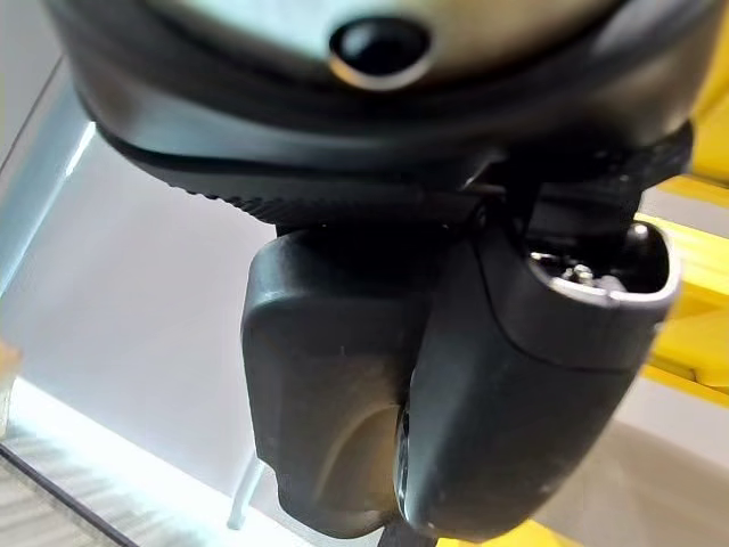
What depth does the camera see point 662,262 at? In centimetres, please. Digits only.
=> 5.9
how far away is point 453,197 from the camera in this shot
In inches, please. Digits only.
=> 2.6
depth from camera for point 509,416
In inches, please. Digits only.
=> 2.6
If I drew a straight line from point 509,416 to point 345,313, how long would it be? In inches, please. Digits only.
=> 1.5
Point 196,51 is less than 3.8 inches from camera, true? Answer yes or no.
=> Yes.
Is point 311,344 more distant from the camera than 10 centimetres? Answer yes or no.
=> No.
